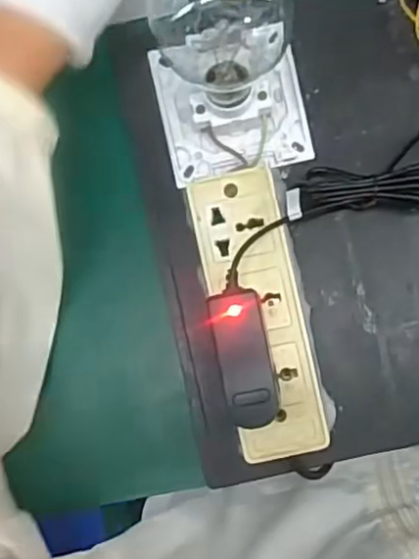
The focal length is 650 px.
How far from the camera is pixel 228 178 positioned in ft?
1.300

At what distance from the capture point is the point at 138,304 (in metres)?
0.425

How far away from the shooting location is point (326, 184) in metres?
0.401

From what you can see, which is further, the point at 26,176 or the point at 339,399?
the point at 339,399

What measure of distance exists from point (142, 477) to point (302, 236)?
18.1 cm

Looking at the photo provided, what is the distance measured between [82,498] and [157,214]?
0.184 metres

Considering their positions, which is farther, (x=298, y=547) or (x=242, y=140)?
(x=242, y=140)

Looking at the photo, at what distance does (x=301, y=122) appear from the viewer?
42.1 cm

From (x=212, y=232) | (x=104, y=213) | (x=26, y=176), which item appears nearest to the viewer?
(x=26, y=176)

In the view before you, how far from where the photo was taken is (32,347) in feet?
1.306

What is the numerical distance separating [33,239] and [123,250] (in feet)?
0.244

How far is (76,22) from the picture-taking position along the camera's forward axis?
37.9cm

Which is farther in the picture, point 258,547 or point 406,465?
point 406,465

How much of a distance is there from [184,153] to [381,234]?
0.440ft

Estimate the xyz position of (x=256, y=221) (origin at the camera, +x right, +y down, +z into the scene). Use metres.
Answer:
(0.029, -0.033, 0.393)

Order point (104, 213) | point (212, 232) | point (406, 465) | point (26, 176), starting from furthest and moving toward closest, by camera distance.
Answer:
point (406, 465)
point (104, 213)
point (212, 232)
point (26, 176)

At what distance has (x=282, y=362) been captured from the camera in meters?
0.375

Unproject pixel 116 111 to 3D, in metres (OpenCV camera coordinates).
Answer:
(-0.058, -0.104, 0.439)

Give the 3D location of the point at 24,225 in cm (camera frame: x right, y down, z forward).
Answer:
(-9.6, -2.7, 36.0)

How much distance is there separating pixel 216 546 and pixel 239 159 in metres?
0.238

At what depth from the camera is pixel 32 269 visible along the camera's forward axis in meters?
0.378

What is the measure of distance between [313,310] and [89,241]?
0.151 meters

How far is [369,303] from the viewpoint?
1.326 ft
